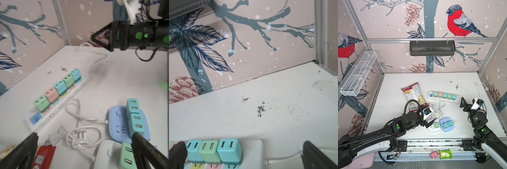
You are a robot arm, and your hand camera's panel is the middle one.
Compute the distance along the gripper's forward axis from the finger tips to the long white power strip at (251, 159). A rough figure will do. Looks like 82 mm.
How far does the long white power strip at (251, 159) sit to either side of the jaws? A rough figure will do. I'd say 16 mm to the right.
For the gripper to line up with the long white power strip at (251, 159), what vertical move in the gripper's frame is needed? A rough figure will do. Moving 154 mm down aligns it.
